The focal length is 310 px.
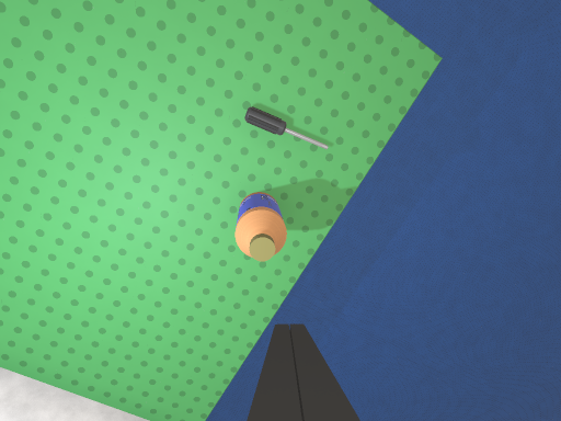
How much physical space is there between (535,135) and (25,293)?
5.892 ft

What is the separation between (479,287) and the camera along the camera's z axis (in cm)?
150.1

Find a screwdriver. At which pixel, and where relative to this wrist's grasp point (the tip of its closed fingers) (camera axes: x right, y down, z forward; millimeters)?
[274, 125], offset (-13, -184, 312)

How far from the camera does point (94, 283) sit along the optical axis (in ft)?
1.71

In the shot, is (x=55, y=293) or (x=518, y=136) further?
(x=518, y=136)

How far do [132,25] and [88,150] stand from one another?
192mm

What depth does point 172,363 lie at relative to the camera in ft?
1.89

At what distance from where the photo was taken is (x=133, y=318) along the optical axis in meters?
0.55

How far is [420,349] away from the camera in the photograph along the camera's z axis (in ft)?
5.13

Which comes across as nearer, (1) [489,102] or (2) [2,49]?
(2) [2,49]

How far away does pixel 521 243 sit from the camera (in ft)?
4.78

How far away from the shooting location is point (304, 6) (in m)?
0.44

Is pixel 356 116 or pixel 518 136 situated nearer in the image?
pixel 356 116

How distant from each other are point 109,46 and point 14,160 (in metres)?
0.22

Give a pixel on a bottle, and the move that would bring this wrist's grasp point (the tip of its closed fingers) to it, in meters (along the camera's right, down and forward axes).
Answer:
[260, 227], offset (-0.029, -0.036, 0.227)

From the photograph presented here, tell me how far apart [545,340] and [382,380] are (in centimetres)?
89.3

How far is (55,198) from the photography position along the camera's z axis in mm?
481

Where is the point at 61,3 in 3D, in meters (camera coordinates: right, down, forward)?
(-0.298, -0.281, 0.416)

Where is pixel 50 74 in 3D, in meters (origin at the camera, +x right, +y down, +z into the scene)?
(-0.328, -0.195, 0.436)
